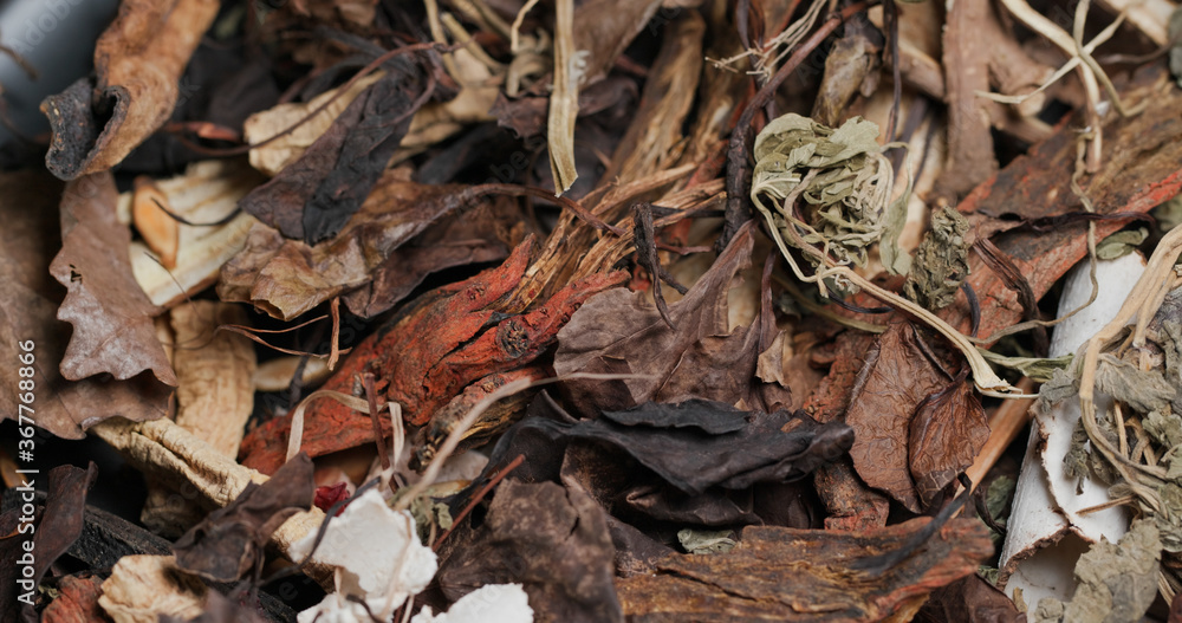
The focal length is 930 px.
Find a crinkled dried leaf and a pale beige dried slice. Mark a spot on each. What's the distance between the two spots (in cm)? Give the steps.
Crinkled dried leaf: at (723, 448), depth ≈ 9.0 cm
Pale beige dried slice: at (202, 474), depth ≈ 10.1 cm
Difference in the image plane ≈ 5.6 cm
Depth difference = 10.1 − 9.0 = 1.1 cm
Total distance = √(difference in the image plane² + depth difference²) = √(5.6² + 1.1²) = 5.7 cm
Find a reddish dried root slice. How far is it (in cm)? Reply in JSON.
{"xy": [432, 357], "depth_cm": 10.0}
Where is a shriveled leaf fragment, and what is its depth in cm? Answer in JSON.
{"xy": [341, 255], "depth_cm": 11.0}
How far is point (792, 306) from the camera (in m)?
0.111
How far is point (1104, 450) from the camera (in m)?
0.092
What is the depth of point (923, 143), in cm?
12.0
